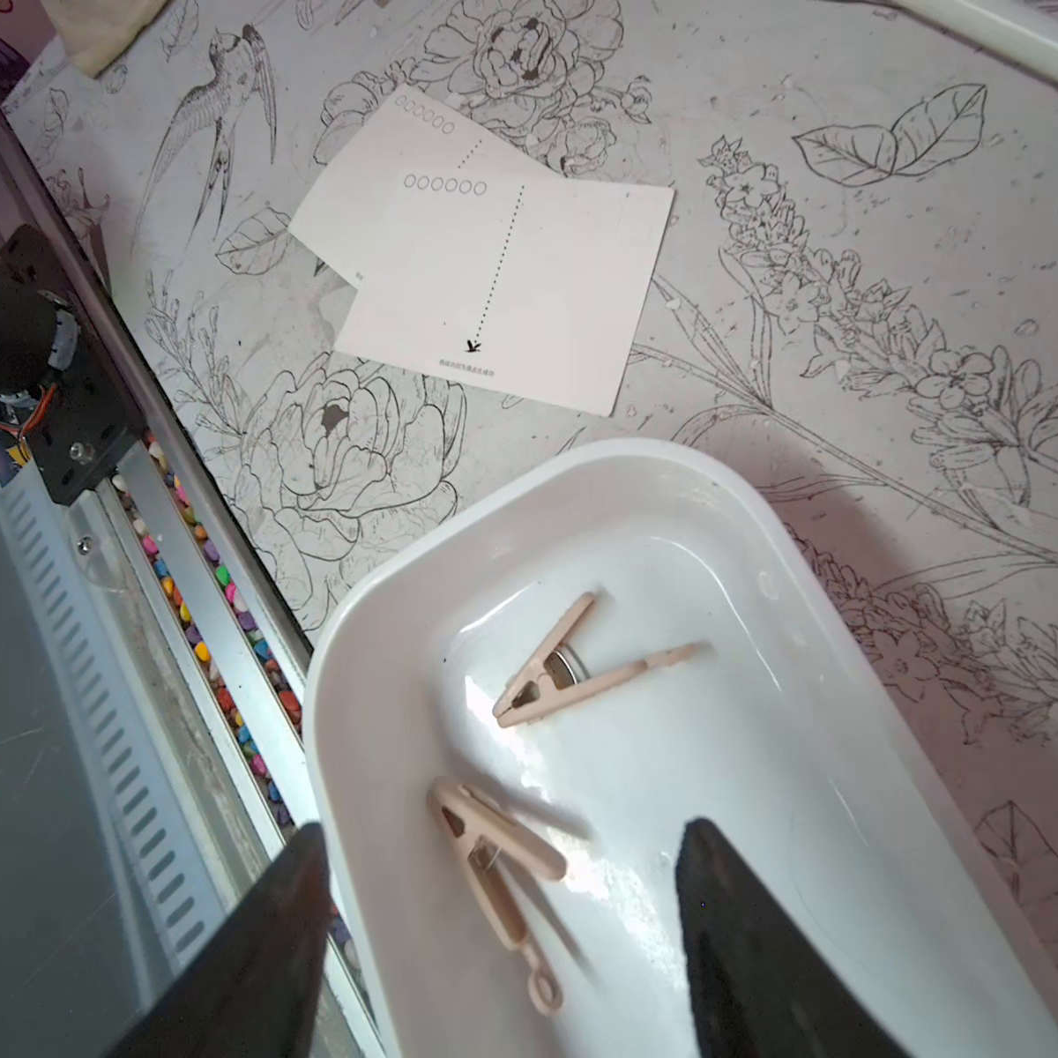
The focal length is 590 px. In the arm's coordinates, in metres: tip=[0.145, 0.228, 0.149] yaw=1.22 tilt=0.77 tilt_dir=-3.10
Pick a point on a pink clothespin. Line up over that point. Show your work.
Pink clothespin: at (531, 699)
Where the gripper would land: (635, 754)
Gap right in the picture ≈ -0.040 m
Gap up in the picture ≈ 0.017 m
Picture right, in the arm's axes = (cos(yaw), sin(yaw)) = (cos(1.22), sin(1.22)) = (0.344, 0.939)
Picture up, in the arm's axes = (-sin(yaw), cos(yaw)) = (-0.939, 0.344)
Move = gap right × picture right + gap up × picture up = -0.040 × (0.344, 0.939) + 0.017 × (-0.939, 0.344) = (-0.030, -0.032) m
Target = tip + move = (0.145, 0.228) + (-0.030, -0.032) = (0.115, 0.196) m
Length of the move = √((-0.030)² + (-0.032)²) = 0.044 m
Lined up before the move (within 0.02 m)? 0.044 ≥ 0.02, so no
